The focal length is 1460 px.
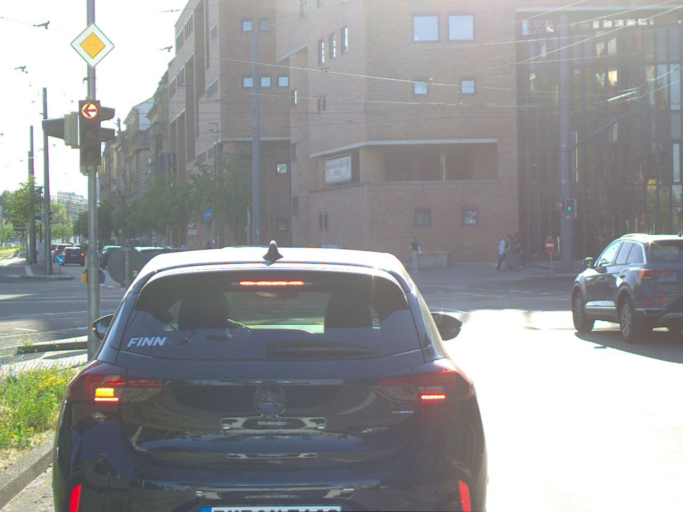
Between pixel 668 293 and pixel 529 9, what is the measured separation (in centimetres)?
5605

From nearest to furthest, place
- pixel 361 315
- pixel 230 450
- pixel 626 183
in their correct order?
pixel 230 450 < pixel 361 315 < pixel 626 183

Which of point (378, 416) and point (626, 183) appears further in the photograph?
point (626, 183)

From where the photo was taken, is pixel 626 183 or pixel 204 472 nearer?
pixel 204 472

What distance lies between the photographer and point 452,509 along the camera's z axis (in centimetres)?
539

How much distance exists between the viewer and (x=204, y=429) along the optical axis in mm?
5377

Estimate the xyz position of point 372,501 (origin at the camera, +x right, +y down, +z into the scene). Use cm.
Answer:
(11, 88, 524)

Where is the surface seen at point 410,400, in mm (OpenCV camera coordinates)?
(258, 535, 5457)

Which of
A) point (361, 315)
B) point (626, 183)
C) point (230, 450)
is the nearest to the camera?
point (230, 450)

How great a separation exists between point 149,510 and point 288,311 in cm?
93

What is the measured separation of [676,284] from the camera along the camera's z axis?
20.0 meters

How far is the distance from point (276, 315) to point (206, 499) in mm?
828

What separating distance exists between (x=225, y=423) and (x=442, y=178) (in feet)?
228

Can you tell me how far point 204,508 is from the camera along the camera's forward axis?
5289mm

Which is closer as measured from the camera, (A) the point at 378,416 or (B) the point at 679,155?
(A) the point at 378,416

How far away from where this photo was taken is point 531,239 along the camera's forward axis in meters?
68.6

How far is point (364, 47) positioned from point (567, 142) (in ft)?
39.2

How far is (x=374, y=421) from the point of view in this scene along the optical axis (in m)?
5.31

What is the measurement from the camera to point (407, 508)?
17.5 feet

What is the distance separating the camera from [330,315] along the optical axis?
565 centimetres

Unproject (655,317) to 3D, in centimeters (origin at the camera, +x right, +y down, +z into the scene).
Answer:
(438, 85, 2042)

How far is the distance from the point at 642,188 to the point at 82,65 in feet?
210

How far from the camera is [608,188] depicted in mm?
72891
